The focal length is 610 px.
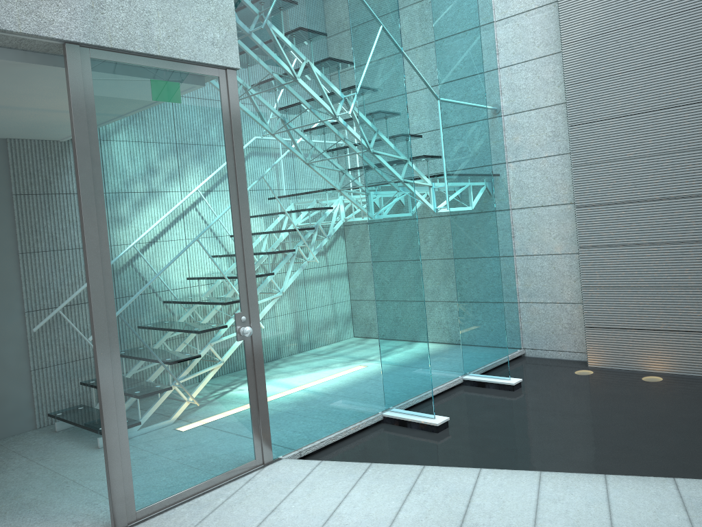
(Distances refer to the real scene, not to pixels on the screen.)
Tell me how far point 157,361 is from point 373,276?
60.8 inches

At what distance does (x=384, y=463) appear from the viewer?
3.17 meters

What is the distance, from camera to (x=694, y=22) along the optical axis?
4.05 m

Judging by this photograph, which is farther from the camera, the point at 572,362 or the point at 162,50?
the point at 572,362

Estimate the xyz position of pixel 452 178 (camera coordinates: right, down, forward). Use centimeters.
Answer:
(75, -47, 450)

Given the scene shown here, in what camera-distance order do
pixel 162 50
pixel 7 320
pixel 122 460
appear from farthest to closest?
pixel 7 320, pixel 162 50, pixel 122 460

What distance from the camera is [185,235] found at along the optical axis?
287cm

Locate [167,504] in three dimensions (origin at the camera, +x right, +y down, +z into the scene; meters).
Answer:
(-0.82, 1.17, 2.73)

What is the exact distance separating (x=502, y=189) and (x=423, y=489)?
3075 mm

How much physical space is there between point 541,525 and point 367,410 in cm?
160

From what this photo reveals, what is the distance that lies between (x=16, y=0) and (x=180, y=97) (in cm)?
77

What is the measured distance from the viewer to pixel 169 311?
279 cm

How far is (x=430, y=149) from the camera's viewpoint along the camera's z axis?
440 cm

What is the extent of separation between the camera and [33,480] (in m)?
3.22

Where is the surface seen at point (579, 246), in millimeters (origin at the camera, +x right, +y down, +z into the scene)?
(1762, 33, 4683)

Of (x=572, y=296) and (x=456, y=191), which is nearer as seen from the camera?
(x=456, y=191)

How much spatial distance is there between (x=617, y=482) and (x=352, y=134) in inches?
92.9

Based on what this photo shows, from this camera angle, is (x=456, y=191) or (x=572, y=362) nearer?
(x=456, y=191)

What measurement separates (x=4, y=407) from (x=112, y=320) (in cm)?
210

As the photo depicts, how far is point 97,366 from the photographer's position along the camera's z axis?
2.53 metres

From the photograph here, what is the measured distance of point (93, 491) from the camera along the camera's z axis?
300 cm

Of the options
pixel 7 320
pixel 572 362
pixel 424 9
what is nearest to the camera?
pixel 7 320

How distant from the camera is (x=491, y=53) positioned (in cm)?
514
